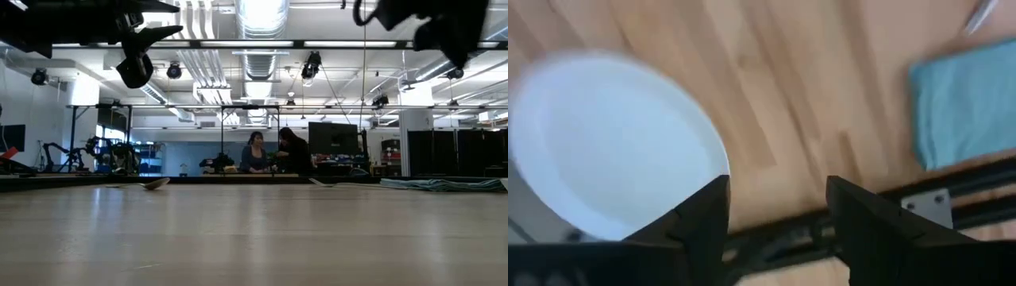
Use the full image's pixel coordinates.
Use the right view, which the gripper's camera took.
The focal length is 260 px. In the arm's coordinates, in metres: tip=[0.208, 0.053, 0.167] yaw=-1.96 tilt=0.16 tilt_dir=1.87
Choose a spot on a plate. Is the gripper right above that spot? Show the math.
Plate: pixel (612, 143)
Where the gripper would land: (792, 83)
Gap right in the picture ≈ -0.216 m
Gap up in the picture ≈ -0.077 m
Picture right, in the arm's axes = (cos(yaw), sin(yaw)) = (cos(-1.96), sin(-1.96)) = (-0.379, -0.925)
Picture up, in the arm's axes = (-sin(yaw), cos(yaw)) = (0.925, -0.379)
Move = gap right · picture right + gap up · picture up = -0.216 · (-0.379, -0.925) + (-0.077) · (0.925, -0.379) = (0.011, 0.229) m
New position = tip + move = (0.208, 0.053) + (0.011, 0.229) = (0.219, 0.282) m
Length of the move = √(0.011² + 0.229²) = 0.229 m
Lined up (within 0.02 m)? 0.229 ≥ 0.02, so no
